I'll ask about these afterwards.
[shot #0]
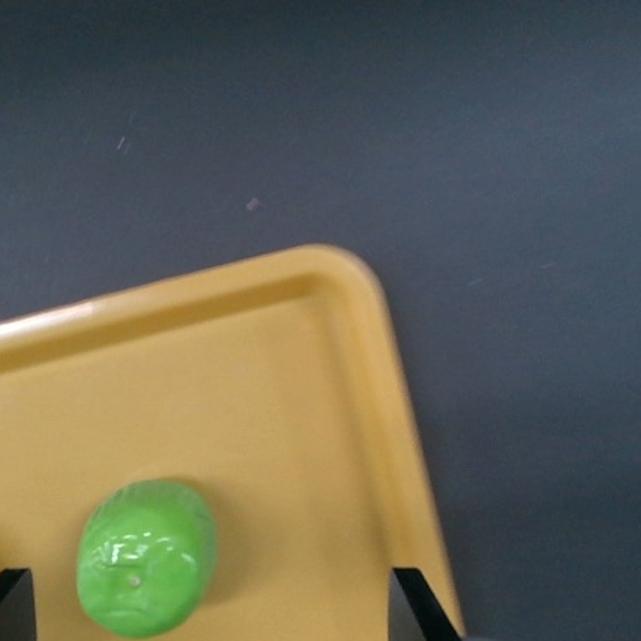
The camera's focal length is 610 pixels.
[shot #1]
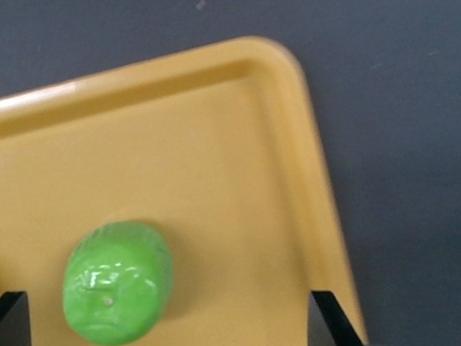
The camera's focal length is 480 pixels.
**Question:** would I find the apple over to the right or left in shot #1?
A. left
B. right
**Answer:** A.

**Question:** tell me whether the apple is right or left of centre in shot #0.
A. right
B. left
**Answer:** B.

